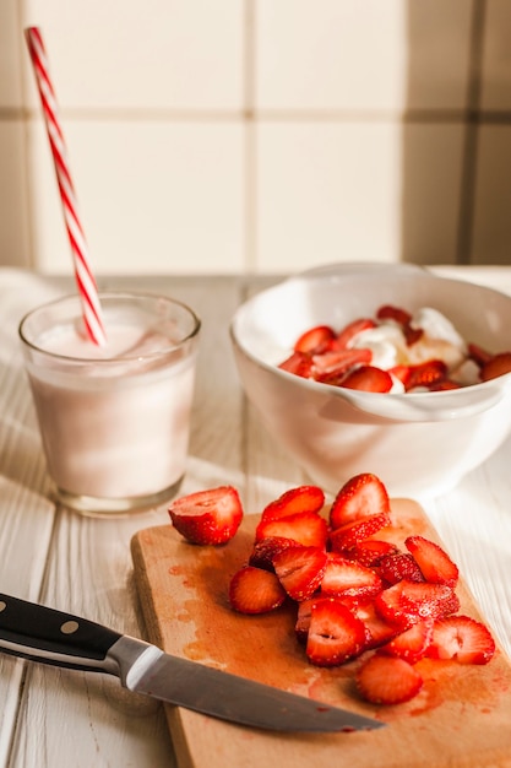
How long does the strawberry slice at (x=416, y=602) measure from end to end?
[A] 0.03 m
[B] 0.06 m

A

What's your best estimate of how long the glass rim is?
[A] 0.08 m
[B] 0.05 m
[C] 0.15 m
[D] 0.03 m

A

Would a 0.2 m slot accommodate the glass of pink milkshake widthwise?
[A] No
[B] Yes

B

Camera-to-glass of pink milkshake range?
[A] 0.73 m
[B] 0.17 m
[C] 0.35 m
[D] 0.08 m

A

